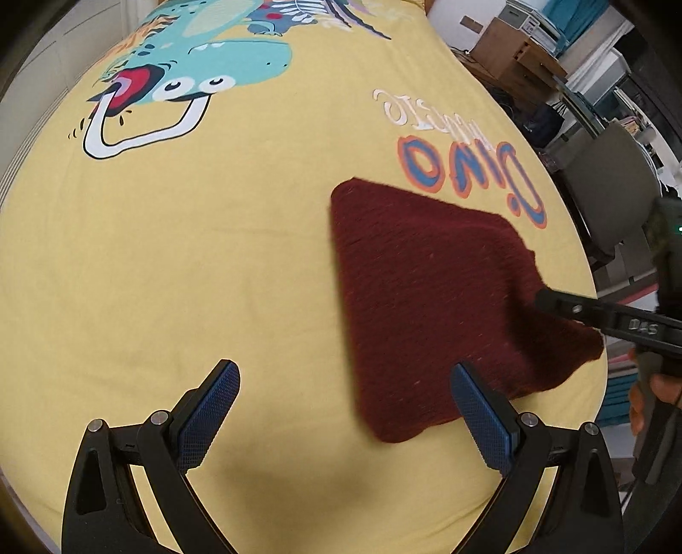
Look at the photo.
### I'm trying to figure out if point (494,185) or point (264,174) is closer to the camera. Which? Use a full sentence.
Measured from the camera, the closer of point (494,185) and point (264,174) is point (264,174).

### Is it more than 500 millimetres from the camera to point (200,223)? True or false?
False.

### Pick the farther one: point (428,75) or point (302,474). Use a full sentence.
Measured from the camera, the farther of point (428,75) and point (302,474) is point (428,75).

### What's the distance to point (378,405) from the camera position? A rough figure will do. Use a full sentence.
Seen from the camera, point (378,405) lies at a depth of 202 millimetres.

### Is point (460,335) more than 390 millimetres from where the picture was taken? True or false?
False.

### Estimate, in the real 3D scene, the distance from point (264,174) to point (302,474). A rough figure will do. Use a full sentence.
The Euclidean distance from point (264,174) to point (302,474) measures 310 millimetres.

### Work out how far point (460,335) is from point (200,223). A rough figure will do. Use a full sentence.
The 3D distance between point (460,335) and point (200,223) comes to 277 millimetres.

